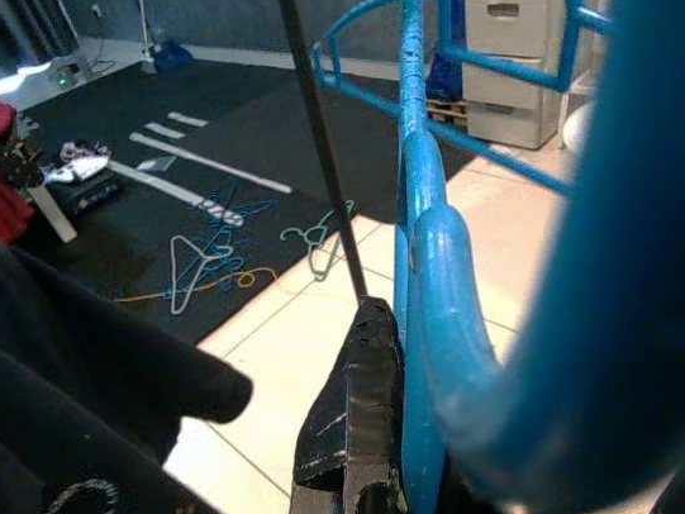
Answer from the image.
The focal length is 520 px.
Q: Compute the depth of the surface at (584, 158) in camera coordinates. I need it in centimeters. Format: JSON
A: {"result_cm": 6.0}
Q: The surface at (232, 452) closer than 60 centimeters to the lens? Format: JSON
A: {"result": false}
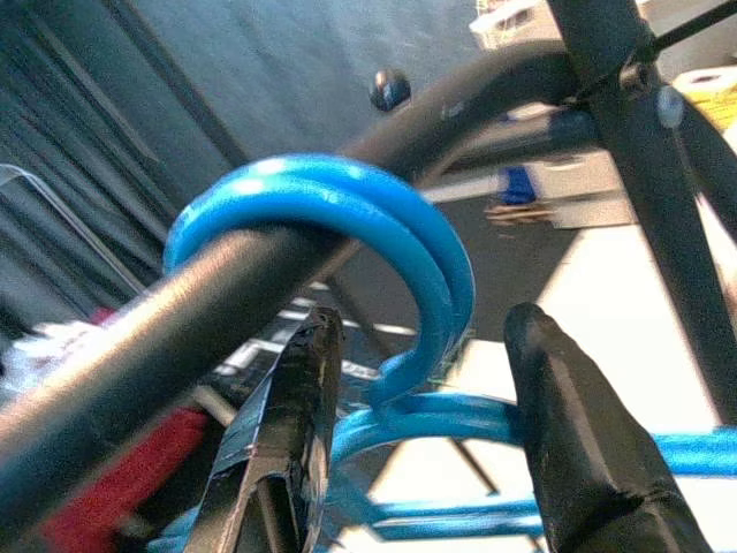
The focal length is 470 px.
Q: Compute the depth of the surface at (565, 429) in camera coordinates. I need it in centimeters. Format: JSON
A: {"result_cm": 6.9}
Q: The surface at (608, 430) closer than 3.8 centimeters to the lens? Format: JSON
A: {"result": false}
